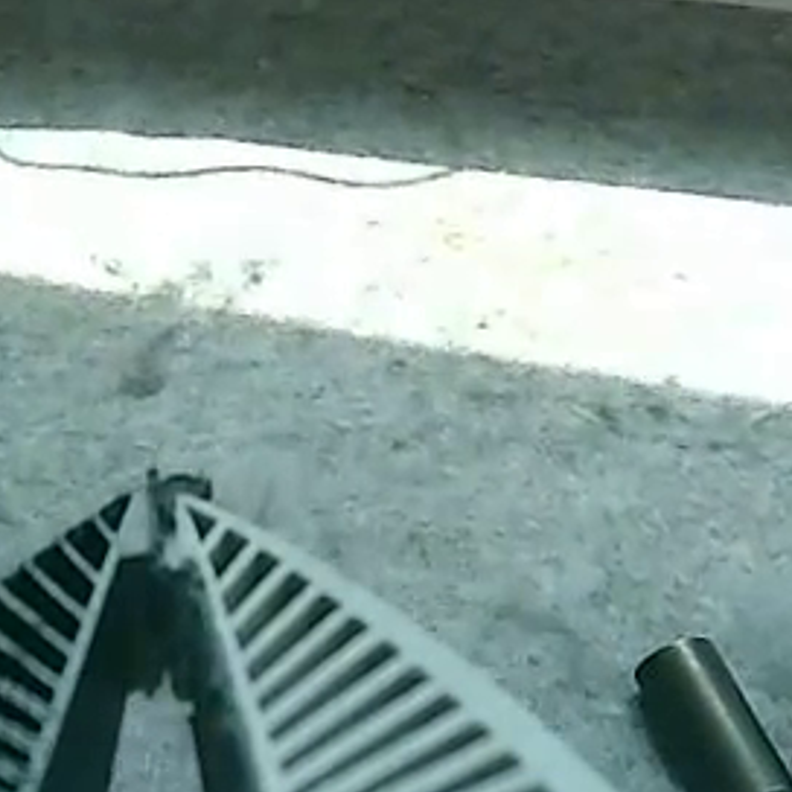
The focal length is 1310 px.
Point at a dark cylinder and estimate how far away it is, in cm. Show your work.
Position in the image: (714, 743)
Edges: (668, 761), (753, 711)
Apparent size = √((753 − 668)² + (761 − 711)²) = 99 px
Physical size ≈ 1.9 cm
Depth = focal length × physical size ÷ apparent size = 1310 × 1.9 ÷ 99 = 25.1 cm
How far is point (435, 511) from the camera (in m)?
0.311
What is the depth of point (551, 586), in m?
0.297
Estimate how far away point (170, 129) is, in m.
0.421
